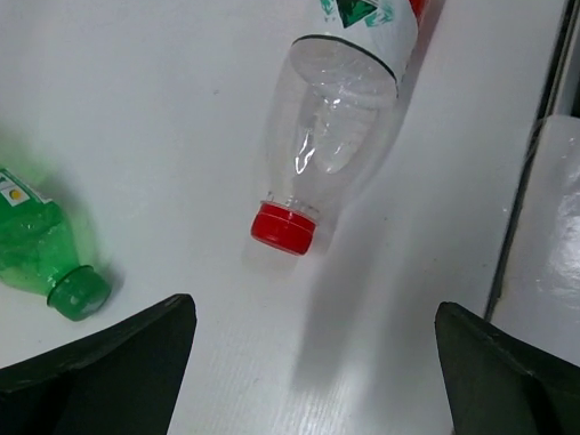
Operator: If you want to line up with the green bottle located at column 19, row 244, is it a left or a right move? Answer in a sentence.
Robot: That's left.
Operator: How far across, left or right, is the red-capped bottle located at column 345, row 67 from the jaws? (Unit: centimeters) Tell me briefly.
Robot: Something like 1.2cm right.
Operator: Teleop check — nudging the hand 8cm forward, would it still be short of the red-capped bottle located at column 345, row 67? Answer yes or no.
Robot: Yes
Operator: How much more forward travel do the fingers need to be level with the green bottle located at column 19, row 244? (Unit: centimeters) Tell me briefly.
Robot: Looks like 8.4cm.
